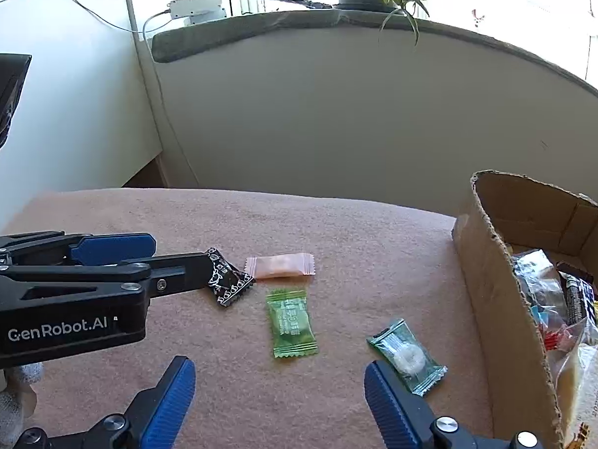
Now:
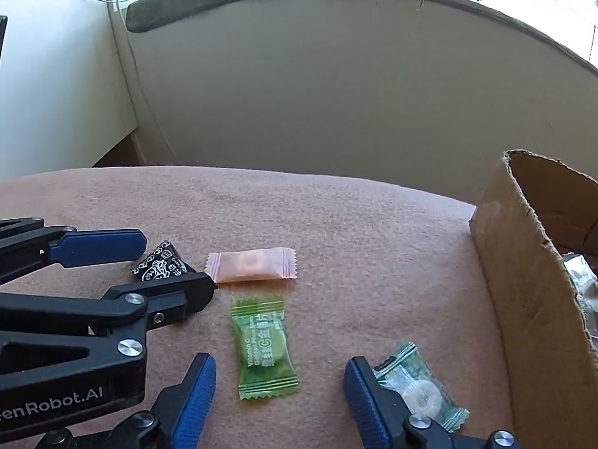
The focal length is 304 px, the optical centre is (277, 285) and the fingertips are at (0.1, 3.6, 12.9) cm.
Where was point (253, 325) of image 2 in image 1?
[283, 307]
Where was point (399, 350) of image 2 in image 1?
[391, 324]
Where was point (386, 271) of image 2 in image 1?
[383, 269]
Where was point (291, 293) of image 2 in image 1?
[310, 285]
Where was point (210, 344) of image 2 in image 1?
[250, 322]
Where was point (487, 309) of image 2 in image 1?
[464, 295]
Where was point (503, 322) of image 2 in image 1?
[475, 304]
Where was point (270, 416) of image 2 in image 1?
[297, 370]
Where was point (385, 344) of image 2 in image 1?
[381, 320]
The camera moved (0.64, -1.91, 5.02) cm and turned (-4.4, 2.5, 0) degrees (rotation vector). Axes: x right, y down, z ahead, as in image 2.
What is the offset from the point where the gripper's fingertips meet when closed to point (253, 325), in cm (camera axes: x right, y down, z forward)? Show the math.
Same point in image 1: (283, 307)
Lens distortion: small
Corrected for the turn = (283, 307) rotated by (4.4, -2.5, 0) degrees = (270, 284)
Disparity in y = 284 − 325 = -41 px
Pixels from centre = 284 − 285 = -1 px
Depth = (focal length × move down − pixels from centre × move ahead) ÷ disparity = (304 × (-1.91) − (-1) × 5.02) ÷ (-41) = (-580.64 − (-5.02)) ÷ (-41) = -575.62 ÷ (-41) = 14.0 cm
Right of the camera = (x − centre x) × depth ÷ focal length = (253 − 277) × 14.0 ÷ 304 = -1.1 cm
Down from the camera = (y − centre y) × depth ÷ focal length = (325 − 285) × 14.0 ÷ 304 = 1.8 cm
Offset = (right, down, depth) − fingertips = (-1.1, 1.8, 14.0) − (0.1, 3.6, 12.9) = (-1.2, -1.8, 1.1) cm
Between the fingers? maybe
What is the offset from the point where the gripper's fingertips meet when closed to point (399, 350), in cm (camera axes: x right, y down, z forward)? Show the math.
Same point in image 1: (391, 324)
Lens distortion: small
Corrected for the turn = (391, 324) rotated by (4.4, -2.5, 0) degrees = (375, 300)
Disparity in y = 300 − 350 = -50 px
Pixels from centre = 300 − 285 = 15 px
Depth = (focal length × move down − pixels from centre × move ahead) ÷ disparity = (304 × (-1.91) − 15 × 5.02) ÷ (-50) = (-580.64 − 75.3) ÷ (-50) = -655.94 ÷ (-50) = 13.1 cm
Right of the camera ≈ 5.7 cm
Down from the camera ≈ 3.1 cm
Offset = (right, down, depth) − fingertips = (5.7, 3.1, 13.1) − (0.1, 3.6, 12.9) = (5.6, -0.5, 0.2) cm
Between the fingers? no
